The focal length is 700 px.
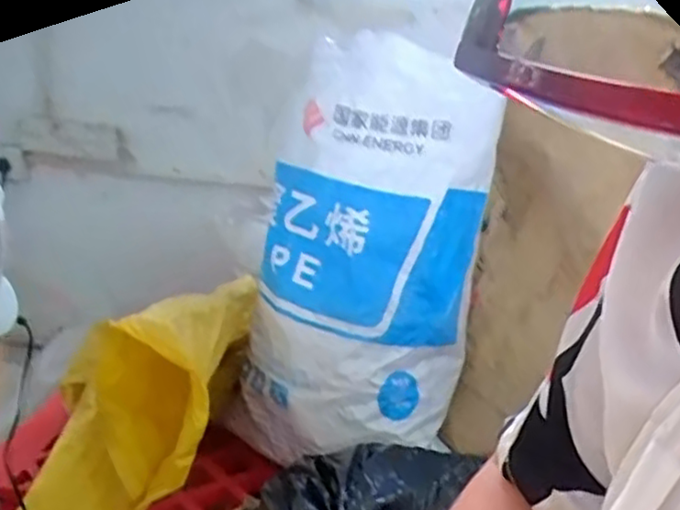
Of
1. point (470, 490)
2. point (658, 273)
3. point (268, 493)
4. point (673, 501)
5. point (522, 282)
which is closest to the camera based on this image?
point (673, 501)

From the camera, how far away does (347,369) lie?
3.589ft

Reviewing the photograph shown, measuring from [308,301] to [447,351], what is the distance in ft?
0.784

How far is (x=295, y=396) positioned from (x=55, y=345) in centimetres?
108.9

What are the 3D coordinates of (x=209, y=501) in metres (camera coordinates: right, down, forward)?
(-0.205, 0.388, 1.101)

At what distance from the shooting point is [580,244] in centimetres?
107.5

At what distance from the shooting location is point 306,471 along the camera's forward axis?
30.33 inches

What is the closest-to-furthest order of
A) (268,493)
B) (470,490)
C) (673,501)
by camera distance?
(673,501)
(470,490)
(268,493)

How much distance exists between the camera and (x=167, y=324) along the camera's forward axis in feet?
3.371

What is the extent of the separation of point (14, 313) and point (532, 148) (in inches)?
32.85

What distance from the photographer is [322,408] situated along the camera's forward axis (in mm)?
1058

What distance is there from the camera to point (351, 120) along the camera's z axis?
1.049 metres

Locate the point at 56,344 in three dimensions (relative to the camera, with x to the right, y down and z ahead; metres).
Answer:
(-0.780, 0.246, 1.927)

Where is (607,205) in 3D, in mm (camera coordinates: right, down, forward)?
(416, -78, 1087)

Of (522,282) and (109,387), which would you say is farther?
(522,282)

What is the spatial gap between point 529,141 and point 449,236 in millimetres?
254

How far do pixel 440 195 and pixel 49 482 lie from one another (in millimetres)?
682

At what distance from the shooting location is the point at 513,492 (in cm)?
39.6

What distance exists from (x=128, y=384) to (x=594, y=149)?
787 millimetres

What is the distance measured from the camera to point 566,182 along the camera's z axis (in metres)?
1.075

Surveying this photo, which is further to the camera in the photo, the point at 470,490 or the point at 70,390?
the point at 70,390

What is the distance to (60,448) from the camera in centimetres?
101.0

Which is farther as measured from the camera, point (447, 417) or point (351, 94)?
point (447, 417)
